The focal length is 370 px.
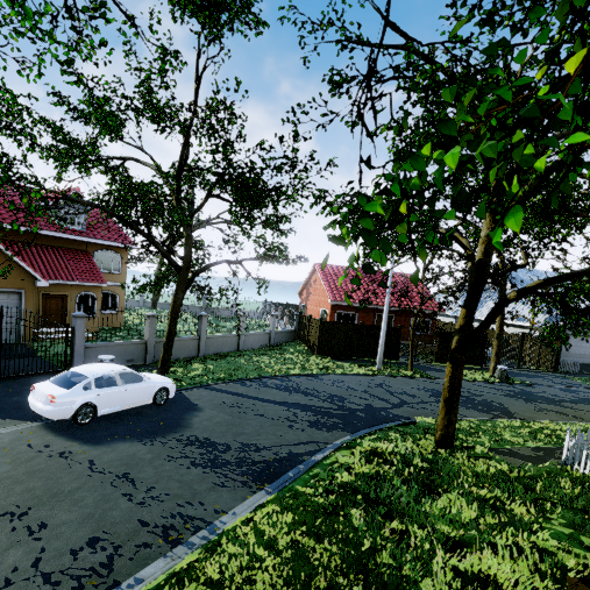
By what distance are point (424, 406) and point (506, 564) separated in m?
10.8

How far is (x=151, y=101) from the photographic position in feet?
49.3

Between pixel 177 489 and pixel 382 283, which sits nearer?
pixel 382 283

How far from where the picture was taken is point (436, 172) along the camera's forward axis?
2.27 m

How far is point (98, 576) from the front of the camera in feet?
16.7

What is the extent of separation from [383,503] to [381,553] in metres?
1.60

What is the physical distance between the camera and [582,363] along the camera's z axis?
1310 inches

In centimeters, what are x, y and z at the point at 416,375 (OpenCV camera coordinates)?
(734, 500, 2308)

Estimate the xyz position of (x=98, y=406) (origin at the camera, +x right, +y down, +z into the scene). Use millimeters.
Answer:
(-5865, 3344, 10501)

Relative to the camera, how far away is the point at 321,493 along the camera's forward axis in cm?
827

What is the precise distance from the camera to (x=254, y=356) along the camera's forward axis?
75.8 feet

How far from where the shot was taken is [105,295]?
1052 inches

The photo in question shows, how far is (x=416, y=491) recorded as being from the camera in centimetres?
871

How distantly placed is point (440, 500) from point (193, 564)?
516 cm

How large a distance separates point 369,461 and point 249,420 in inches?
163

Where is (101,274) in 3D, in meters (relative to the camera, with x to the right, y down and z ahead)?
(-13.18, -1.36, 24.62)

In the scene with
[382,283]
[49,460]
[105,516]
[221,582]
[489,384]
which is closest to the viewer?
[382,283]

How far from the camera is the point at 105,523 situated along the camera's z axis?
20.5 feet

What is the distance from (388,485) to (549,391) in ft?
64.9

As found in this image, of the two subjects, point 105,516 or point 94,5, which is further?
point 94,5

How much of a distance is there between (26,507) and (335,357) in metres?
21.2

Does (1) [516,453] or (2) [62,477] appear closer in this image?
(2) [62,477]

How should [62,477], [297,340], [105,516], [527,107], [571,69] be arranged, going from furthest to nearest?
1. [297,340]
2. [62,477]
3. [105,516]
4. [527,107]
5. [571,69]
